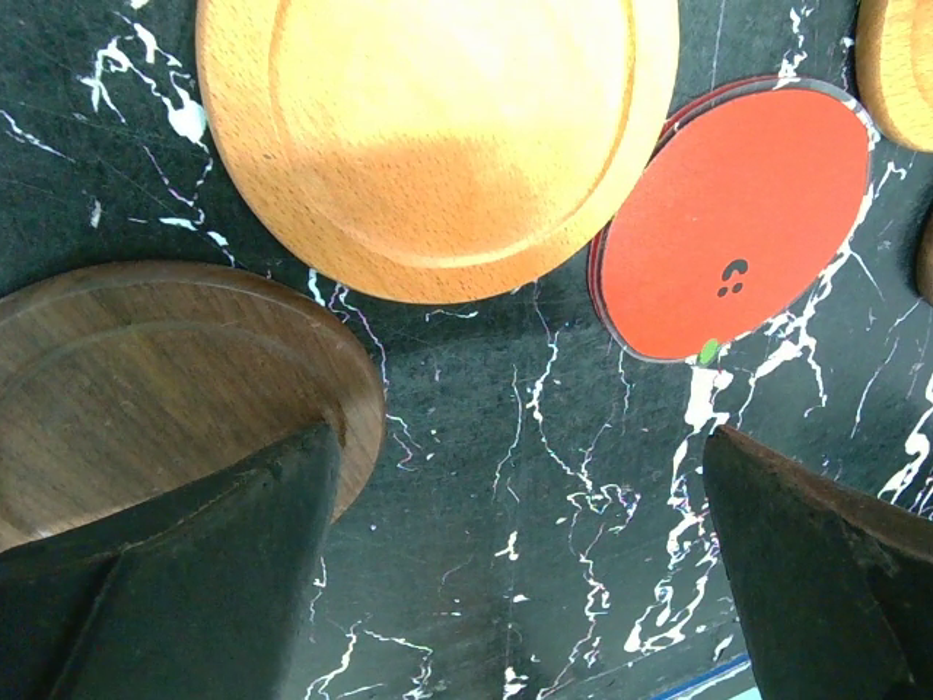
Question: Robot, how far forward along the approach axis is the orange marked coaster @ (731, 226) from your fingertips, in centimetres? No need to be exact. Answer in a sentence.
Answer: The remaining forward travel before the fingers are even with the orange marked coaster @ (731, 226) is 5 centimetres.

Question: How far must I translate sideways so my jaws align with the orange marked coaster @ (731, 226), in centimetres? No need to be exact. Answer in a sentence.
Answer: Lining my fingers up with the orange marked coaster @ (731, 226) takes a sideways move of 6 centimetres to the right.

